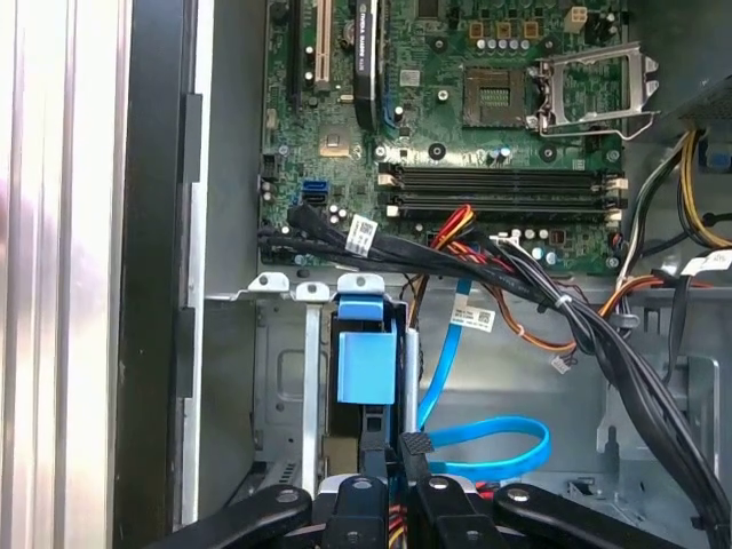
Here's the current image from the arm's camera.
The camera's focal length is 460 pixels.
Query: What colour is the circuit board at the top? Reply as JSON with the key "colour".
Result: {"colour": "green"}
Query: Is the motherboard seen at (503, 127) more distant from the camera than 21 cm?
Result: yes
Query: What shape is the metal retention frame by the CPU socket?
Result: It's a roughly rectangular open frame.
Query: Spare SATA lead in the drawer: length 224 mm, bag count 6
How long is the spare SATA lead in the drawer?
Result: 224 mm
Query: What distance is the surface at (54, 254) from the camera at?
Result: about 33.8 cm
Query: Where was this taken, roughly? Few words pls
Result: Inside an open desktop computer case
